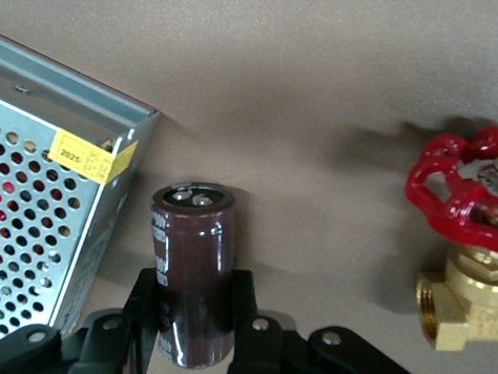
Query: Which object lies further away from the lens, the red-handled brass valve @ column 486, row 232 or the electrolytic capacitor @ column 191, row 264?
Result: the electrolytic capacitor
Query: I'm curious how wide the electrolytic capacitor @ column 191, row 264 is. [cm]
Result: roughly 2.7cm
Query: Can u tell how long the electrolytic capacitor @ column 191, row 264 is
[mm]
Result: roughly 67mm
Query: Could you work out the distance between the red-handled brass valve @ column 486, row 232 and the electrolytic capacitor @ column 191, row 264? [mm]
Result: roughly 86mm
